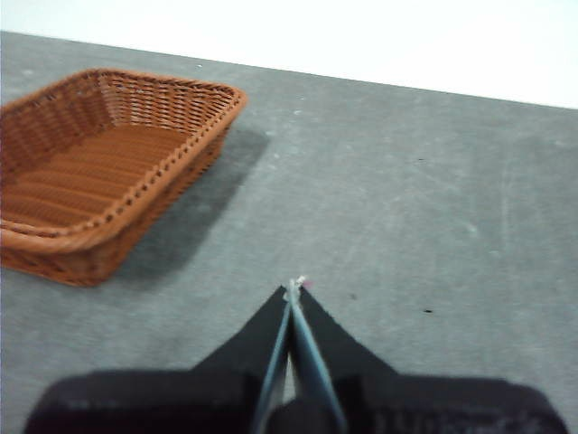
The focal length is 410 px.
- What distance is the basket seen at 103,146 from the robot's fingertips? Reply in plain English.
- It's 36.4 cm.
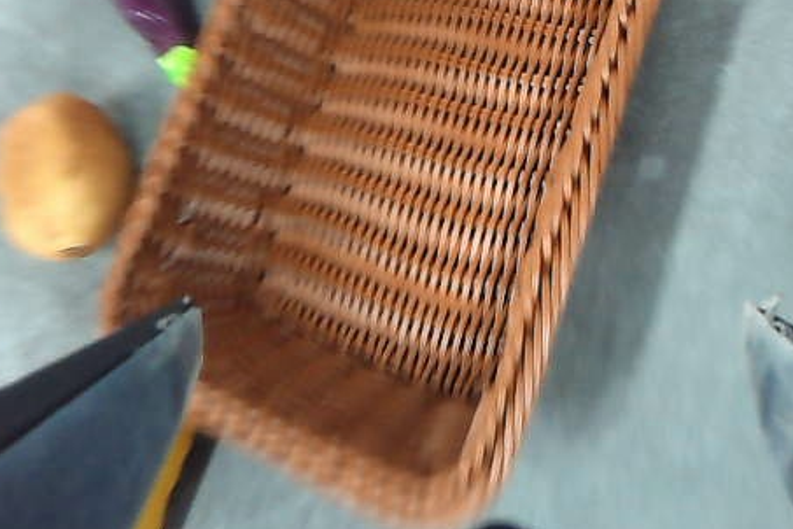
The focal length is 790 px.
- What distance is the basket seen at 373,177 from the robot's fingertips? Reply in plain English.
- It's 22.6 cm.
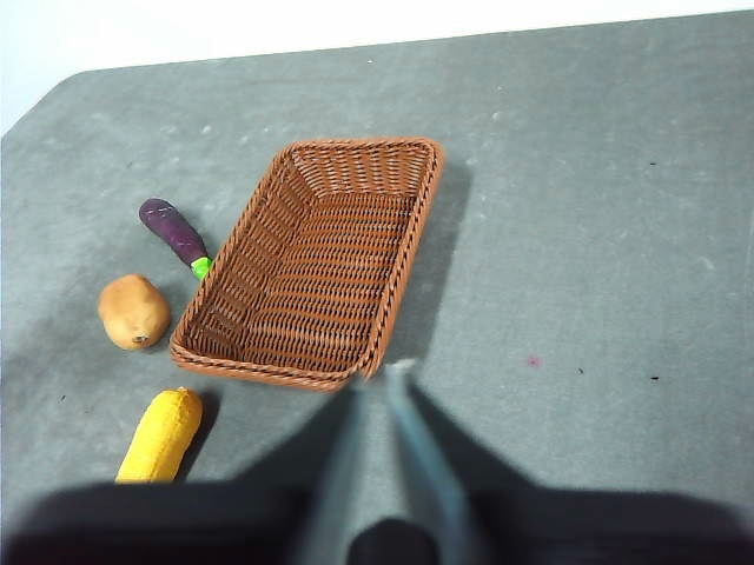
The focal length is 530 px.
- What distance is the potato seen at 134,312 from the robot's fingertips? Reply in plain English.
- It's 43.7 cm.
